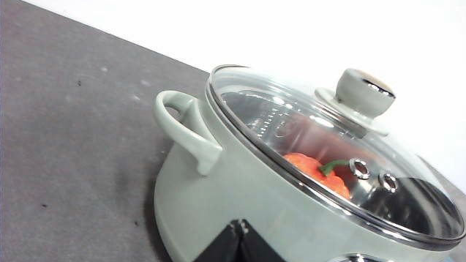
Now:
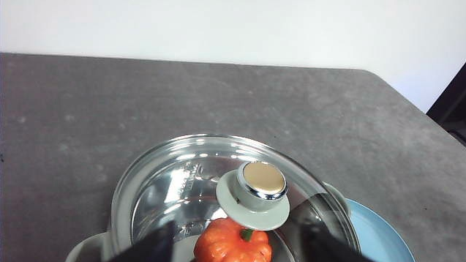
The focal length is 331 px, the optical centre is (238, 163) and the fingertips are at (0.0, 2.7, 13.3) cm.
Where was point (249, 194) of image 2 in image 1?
[360, 84]
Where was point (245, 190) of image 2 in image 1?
[356, 81]
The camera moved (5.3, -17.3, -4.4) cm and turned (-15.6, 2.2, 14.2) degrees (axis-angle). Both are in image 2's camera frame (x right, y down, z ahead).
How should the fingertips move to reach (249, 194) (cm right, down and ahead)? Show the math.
In image 1: (360, 84)
Lens distortion: small
Corrected for the turn = (360, 84) rotated by (15.6, -2.2, -14.2) degrees = (323, -49)
Disparity in y = -49 - 194 = -243 px
Pixels from centre = -49 - 163 = -212 px
Depth = (focal length * move down - pixels from centre * move ahead) / disparity = (331 * (-17.3) - (-212) * (-4.4)) / (-243) = (-5726.3 - 932.8) / (-243) = -6659.1 / (-243) = 27.4 cm
Right of the camera = (x - centre x) * depth / focal length = (249 - 238) * 27.4 / 331 = 0.9 cm
Down from the camera = (y - centre y) * depth / focal length = (194 - 163) * 27.4 / 331 = 2.6 cm
Offset = (right, down, depth) - fingertips = (0.9, 2.6, 27.4) - (0.0, 2.7, 13.3) = (0.9, -0.1, 14.1) cm
Would the fingertips close on that exact spot? no
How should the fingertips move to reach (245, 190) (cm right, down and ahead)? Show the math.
In image 1: (356, 81)
Lens distortion: small
Corrected for the turn = (356, 81) rotated by (15.6, -2.2, -14.2) degrees = (318, -51)
Disparity in y = -51 - 190 = -241 px
Pixels from centre = -51 - 163 = -214 px
Depth = (focal length * move down - pixels from centre * move ahead) / disparity = (331 * (-17.3) - (-214) * (-4.4)) / (-241) = (-5726.3 - 941.6) / (-241) = -6667.9 / (-241) = 27.7 cm
Right of the camera = (x - centre x) * depth / focal length = (245 - 238) * 27.7 / 331 = 0.6 cm
Down from the camera = (y - centre y) * depth / focal length = (190 - 163) * 27.7 / 331 = 2.3 cm
Offset = (right, down, depth) - fingertips = (0.6, 2.3, 27.7) - (0.0, 2.7, 13.3) = (0.6, -0.4, 14.4) cm
Would the fingertips close on that exact spot? no
